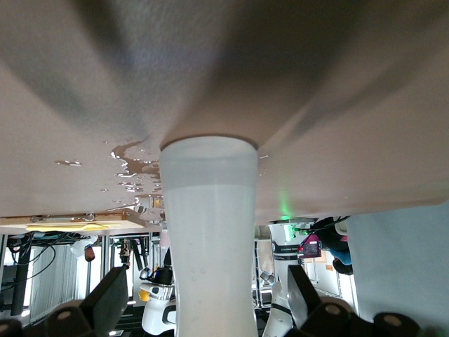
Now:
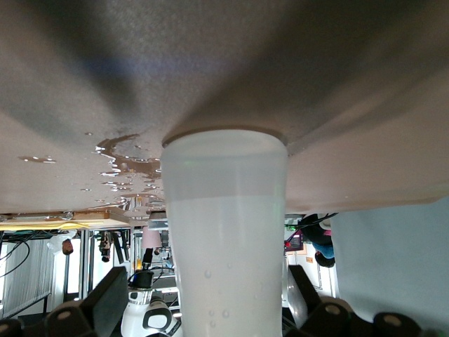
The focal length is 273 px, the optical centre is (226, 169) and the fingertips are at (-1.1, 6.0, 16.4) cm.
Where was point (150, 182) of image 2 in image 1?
[158, 182]
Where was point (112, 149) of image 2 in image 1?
[123, 153]
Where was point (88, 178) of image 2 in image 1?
[107, 179]
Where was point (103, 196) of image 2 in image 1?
[120, 196]
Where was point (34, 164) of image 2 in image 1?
[64, 167]
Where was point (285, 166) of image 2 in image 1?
[255, 167]
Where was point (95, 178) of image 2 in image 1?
[112, 179]
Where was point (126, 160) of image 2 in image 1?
[135, 162]
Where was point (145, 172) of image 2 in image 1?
[153, 173]
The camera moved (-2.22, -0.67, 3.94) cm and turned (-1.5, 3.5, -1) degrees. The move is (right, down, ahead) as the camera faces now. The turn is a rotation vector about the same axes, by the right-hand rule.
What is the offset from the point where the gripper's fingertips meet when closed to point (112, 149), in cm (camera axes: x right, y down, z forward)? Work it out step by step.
In image 1: (123, 153)
Lens distortion: small
With the camera's turn undone = (123, 153) rotated by (1.5, -3.5, 1) degrees = (104, 143)
Disparity in x = 104 − 112 = -8 px, too small to triangulate
Estimated depth ≈ 14.7 cm
Right of the camera = (x − centre x) × depth / focal length = (112 − 226) × 14.7 / 273 = -6.1 cm
Down from the camera = (y − centre y) × depth / focal length = (149 − 169) × 14.7 / 273 = -1.1 cm
From the fingertips = (right, down, depth) − fingertips = (-6.1, -1.1, 14.7) − (-1.1, 6.0, 16.4) = (-5.0, -7.1, -1.7) cm
Would the fingertips close on that exact spot? no
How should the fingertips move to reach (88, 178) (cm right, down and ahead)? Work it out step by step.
In image 1: (107, 179)
Lens distortion: small
With the camera's turn undone = (107, 179) rotated by (1.5, -3.5, 1) degrees = (87, 170)
Disparity in y = 170 − 178 = -8 px, too small to triangulate
Estimated depth ≈ 22.3 cm
Right of the camera = (x − centre x) × depth / focal length = (88 − 226) × 22.3 / 273 = -11.3 cm
Down from the camera = (y − centre y) × depth / focal length = (178 − 169) × 22.3 / 273 = 0.7 cm
From the fingertips = (right, down, depth) − fingertips = (-11.3, 0.7, 22.3) − (-1.1, 6.0, 16.4) = (-10.2, -5.3, 5.9) cm
Would the fingertips close on that exact spot? no
